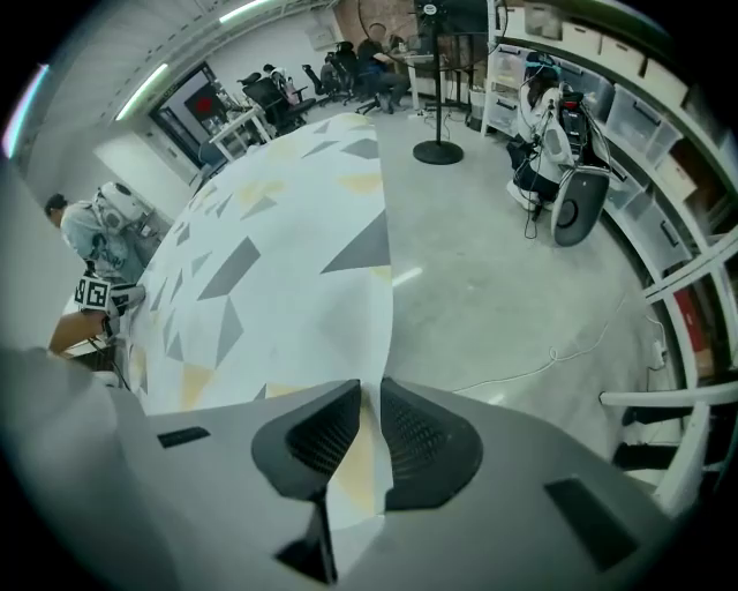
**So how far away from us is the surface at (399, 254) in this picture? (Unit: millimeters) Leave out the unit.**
861

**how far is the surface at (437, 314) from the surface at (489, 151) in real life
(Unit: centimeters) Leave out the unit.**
152.6

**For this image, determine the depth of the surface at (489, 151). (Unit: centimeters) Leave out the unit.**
105.8

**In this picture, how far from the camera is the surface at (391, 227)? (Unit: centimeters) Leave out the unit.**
93.9

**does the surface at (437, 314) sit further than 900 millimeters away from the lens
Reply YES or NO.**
NO

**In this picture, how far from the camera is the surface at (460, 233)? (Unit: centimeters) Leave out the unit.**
82.9

